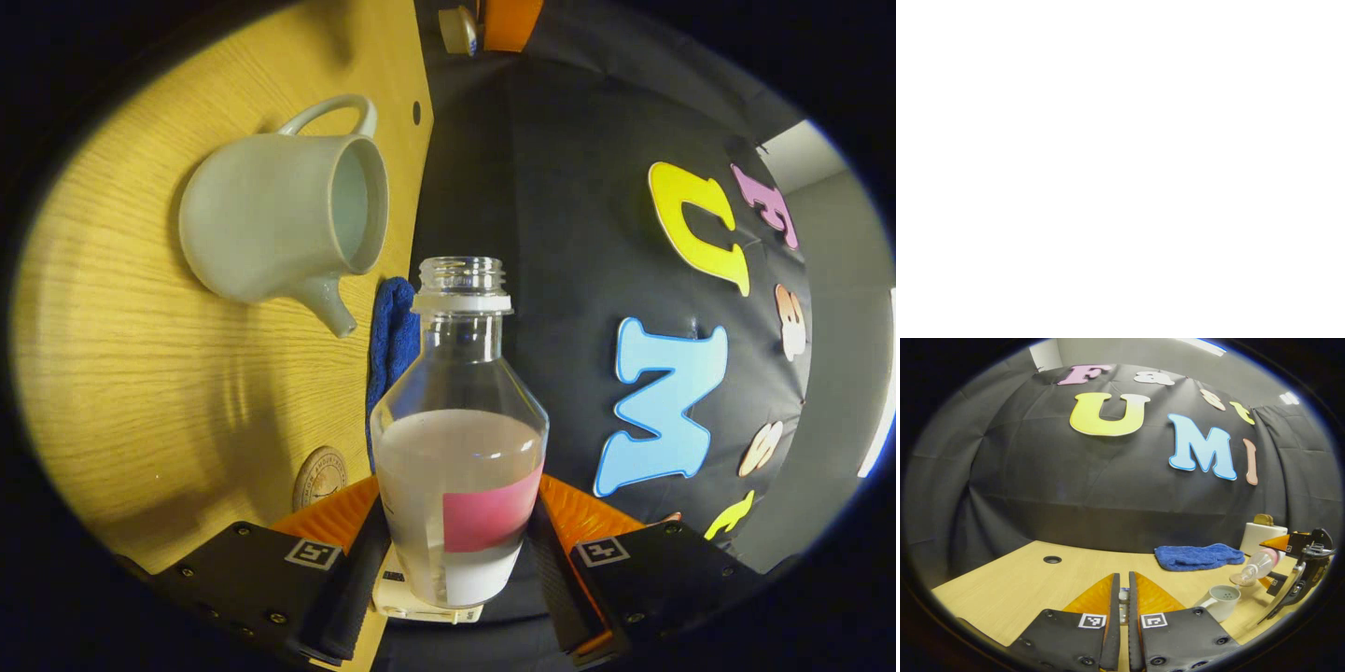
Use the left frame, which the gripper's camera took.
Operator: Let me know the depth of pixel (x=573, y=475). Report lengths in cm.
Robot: About 41.6 cm
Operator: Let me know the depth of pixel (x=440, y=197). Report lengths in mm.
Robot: About 448 mm
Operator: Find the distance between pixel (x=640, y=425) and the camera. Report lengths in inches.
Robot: About 16.0 in
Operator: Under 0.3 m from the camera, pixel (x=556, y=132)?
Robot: No
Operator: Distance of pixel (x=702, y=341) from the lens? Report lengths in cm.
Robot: About 40.2 cm
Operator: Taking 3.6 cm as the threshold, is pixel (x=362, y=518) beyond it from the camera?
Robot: Yes
